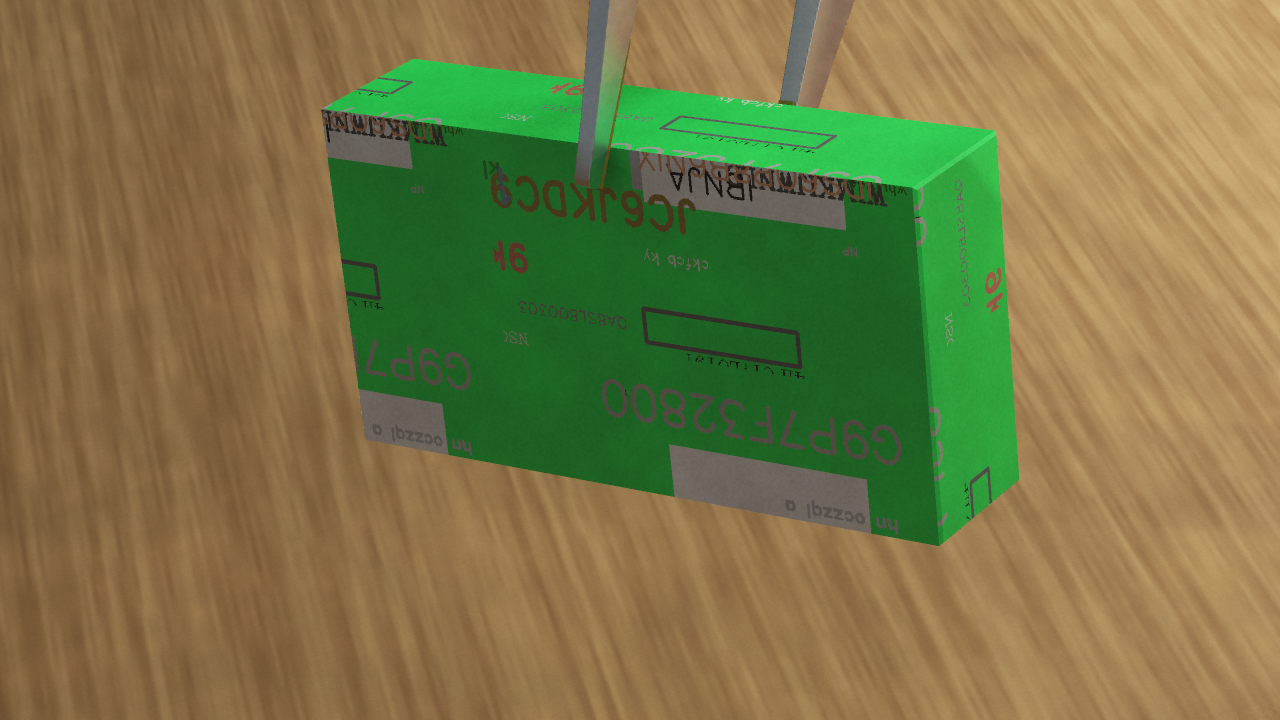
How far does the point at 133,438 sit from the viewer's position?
4.542ft

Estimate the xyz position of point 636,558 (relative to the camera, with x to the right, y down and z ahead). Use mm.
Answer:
(-1, 62, 1297)

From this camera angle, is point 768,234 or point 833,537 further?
point 833,537

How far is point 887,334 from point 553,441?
0.109 metres

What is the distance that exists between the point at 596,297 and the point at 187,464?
1.290ft

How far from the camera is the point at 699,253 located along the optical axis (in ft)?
3.215

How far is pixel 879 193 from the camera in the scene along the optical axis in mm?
944

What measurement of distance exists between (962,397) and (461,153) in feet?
0.455

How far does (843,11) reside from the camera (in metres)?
1.062

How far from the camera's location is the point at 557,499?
1.332m

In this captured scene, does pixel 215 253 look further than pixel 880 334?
Yes

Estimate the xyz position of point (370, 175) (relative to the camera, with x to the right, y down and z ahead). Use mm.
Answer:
(-67, -46, 1028)

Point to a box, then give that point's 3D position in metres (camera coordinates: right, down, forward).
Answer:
[681, 295], at (0.010, -0.015, 0.988)

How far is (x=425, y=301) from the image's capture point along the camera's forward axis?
1.034 m

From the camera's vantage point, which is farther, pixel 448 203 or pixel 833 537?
pixel 833 537

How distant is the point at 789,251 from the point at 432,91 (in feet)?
0.387

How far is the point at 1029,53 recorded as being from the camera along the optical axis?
5.244ft

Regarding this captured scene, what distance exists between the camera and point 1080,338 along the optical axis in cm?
140.1
